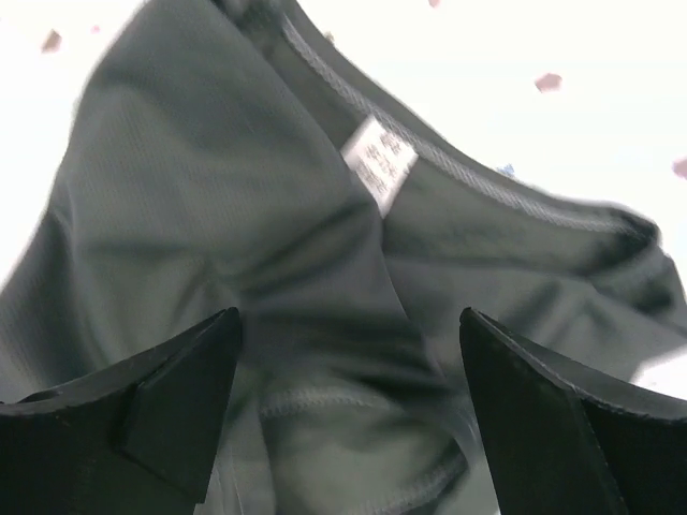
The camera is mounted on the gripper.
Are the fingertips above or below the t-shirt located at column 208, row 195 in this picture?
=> Below.
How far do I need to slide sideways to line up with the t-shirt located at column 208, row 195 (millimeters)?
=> left: 45
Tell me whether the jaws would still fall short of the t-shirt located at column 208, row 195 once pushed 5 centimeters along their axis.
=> No.
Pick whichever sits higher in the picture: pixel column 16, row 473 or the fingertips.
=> The fingertips.
